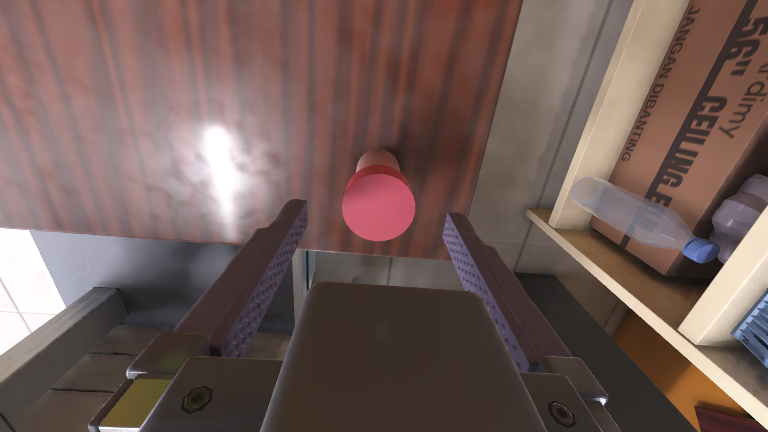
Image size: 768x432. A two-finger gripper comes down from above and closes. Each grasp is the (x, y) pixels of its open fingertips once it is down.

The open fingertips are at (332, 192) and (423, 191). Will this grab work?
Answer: Yes

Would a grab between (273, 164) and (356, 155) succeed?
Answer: No

